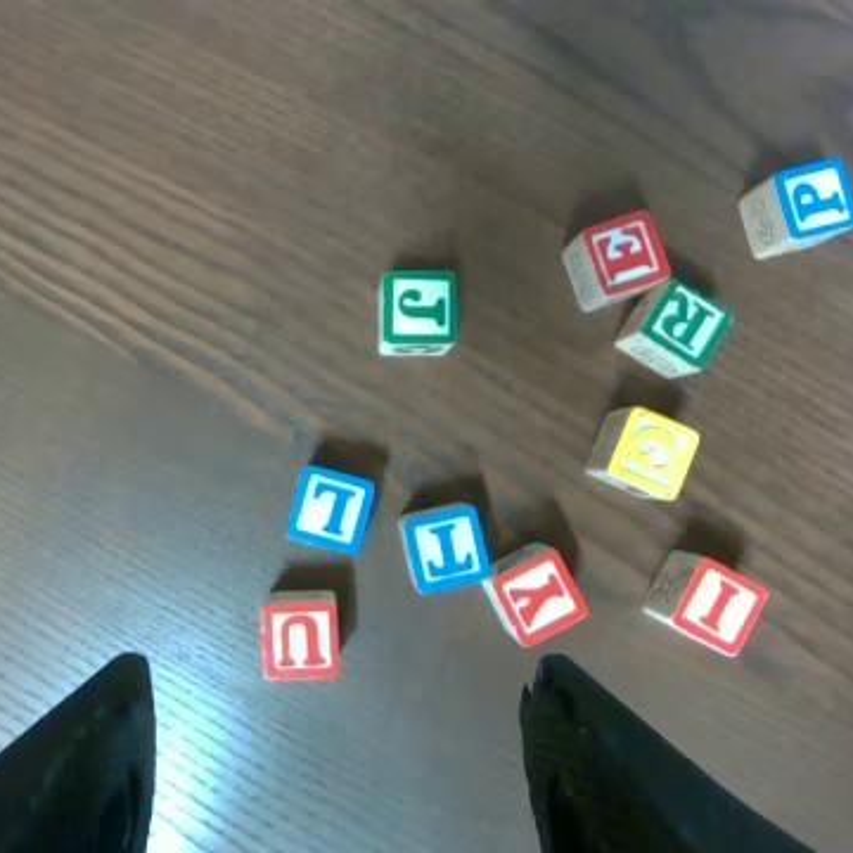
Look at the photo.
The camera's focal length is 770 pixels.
Question: Were the wrist camera rolled upside down about its lens axis, would the blue block at (335, 496) show up to the right or left of the cube at (797, 209)?
Answer: Right.

Question: Suppose someone exchanges the positions of the cube at (797, 209) and the blue block at (335, 496); where would the cube at (797, 209) sit relative to the blue block at (335, 496) in the photo, left or right?
Answer: Left.

